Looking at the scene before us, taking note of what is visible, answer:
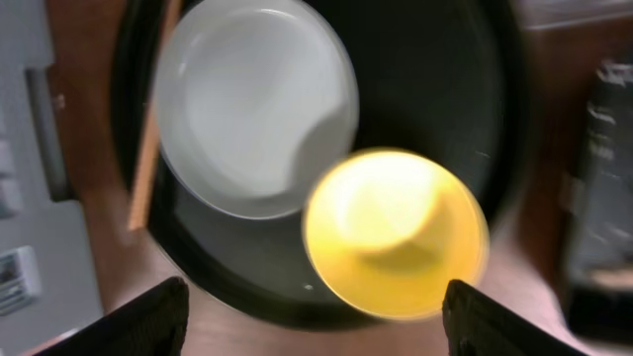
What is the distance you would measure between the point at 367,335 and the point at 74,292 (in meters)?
0.341

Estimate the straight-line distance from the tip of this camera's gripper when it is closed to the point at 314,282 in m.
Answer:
0.213

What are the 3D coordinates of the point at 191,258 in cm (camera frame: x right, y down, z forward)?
(-12.7, 8.4, 33.2)

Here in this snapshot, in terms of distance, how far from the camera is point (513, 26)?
21.1cm

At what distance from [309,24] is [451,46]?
4.23 inches

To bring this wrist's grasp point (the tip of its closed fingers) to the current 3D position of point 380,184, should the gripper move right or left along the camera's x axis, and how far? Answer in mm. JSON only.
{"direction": "right", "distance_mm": 52}

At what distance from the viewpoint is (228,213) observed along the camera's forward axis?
11.37 inches

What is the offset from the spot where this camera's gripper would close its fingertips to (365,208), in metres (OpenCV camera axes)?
(0.043, -0.010, 0.169)

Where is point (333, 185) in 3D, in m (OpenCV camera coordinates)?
(0.014, 0.006, 0.231)

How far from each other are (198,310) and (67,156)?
0.781 feet

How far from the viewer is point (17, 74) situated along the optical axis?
0.321 metres

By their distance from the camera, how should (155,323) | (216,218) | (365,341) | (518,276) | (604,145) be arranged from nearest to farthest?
1. (155,323)
2. (604,145)
3. (518,276)
4. (365,341)
5. (216,218)

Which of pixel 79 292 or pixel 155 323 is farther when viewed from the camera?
pixel 79 292

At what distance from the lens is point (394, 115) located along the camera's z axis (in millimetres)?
249

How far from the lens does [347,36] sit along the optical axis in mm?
249

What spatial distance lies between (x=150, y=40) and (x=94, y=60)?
0.085 m

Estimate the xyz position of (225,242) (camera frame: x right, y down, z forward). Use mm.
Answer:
(-90, 66, 324)

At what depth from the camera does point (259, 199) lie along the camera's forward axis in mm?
295

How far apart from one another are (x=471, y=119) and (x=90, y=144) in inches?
15.38

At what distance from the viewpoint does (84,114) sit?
0.356 metres

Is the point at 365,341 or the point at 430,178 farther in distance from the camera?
the point at 365,341

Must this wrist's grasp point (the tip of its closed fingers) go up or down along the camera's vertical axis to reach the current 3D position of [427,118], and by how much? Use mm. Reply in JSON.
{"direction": "up", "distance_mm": 80}

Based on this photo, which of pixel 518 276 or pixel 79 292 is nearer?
pixel 518 276

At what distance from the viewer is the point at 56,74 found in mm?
358

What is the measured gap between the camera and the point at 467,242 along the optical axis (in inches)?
8.64

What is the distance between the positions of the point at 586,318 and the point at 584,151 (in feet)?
0.381

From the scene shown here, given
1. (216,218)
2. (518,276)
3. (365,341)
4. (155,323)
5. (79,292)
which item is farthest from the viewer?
(79,292)
